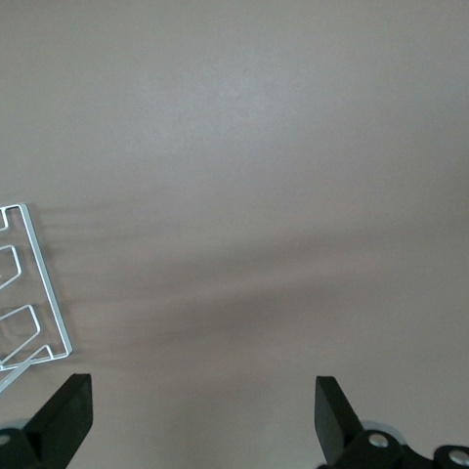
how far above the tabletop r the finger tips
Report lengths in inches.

roughly 14.3 in

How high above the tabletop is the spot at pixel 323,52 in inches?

roughly 0.0 in

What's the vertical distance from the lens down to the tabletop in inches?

roughly 20.2 in

